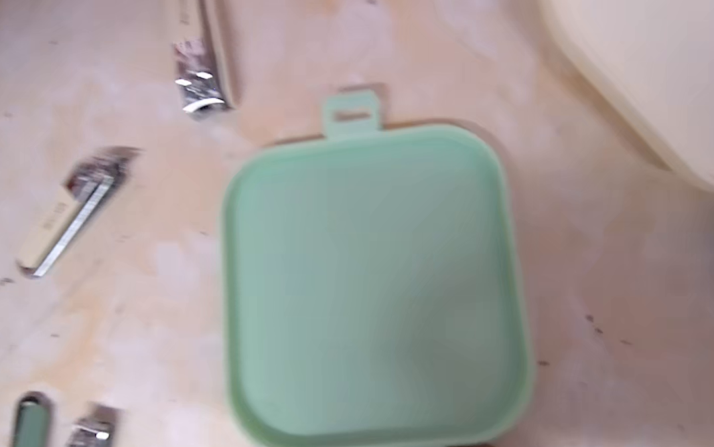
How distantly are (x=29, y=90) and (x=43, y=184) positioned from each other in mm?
41

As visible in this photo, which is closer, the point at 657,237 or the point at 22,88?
the point at 657,237

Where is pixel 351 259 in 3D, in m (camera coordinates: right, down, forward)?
(-0.003, 0.014, 0.177)

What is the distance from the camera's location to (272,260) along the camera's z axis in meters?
0.178

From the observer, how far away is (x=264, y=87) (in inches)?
7.64

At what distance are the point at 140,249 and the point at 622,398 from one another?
194 mm

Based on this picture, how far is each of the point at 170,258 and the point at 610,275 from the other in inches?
6.77

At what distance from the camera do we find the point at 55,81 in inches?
7.79

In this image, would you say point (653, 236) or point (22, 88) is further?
point (22, 88)

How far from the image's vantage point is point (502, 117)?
0.619ft

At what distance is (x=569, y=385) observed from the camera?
16.6 cm

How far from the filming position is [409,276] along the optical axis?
175 mm

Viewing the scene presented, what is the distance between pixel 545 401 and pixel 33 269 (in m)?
0.212

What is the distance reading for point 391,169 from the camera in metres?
0.185

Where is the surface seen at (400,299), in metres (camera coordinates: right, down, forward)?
(0.017, 0.028, 0.173)

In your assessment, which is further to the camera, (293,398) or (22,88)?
(22,88)

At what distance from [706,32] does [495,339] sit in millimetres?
139

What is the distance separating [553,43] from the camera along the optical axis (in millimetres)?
195

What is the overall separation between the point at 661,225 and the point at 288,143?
5.76 inches

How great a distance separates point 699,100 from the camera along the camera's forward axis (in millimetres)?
187

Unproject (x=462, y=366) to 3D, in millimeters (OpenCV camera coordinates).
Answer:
(40, 51, 167)
